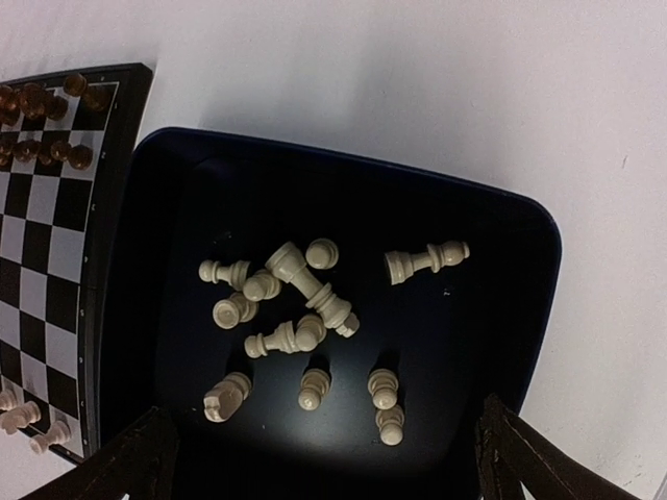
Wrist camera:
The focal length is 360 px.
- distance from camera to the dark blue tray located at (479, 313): 6.9 inches
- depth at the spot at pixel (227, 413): 6.2 inches
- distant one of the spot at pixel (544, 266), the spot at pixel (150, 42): the spot at pixel (150, 42)
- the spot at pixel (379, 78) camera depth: 7.2 inches
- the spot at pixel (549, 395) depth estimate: 6.8 inches
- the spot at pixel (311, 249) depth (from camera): 6.2 inches
